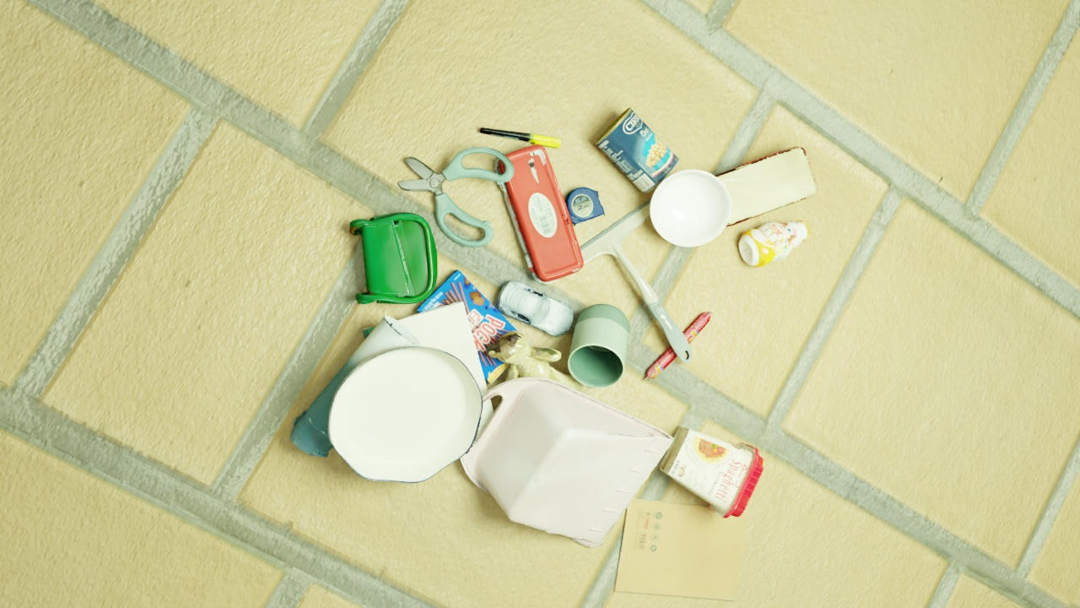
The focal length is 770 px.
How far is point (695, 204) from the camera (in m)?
1.140
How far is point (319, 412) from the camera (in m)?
1.038
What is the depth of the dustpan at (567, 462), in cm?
114.2
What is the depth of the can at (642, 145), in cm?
116.9
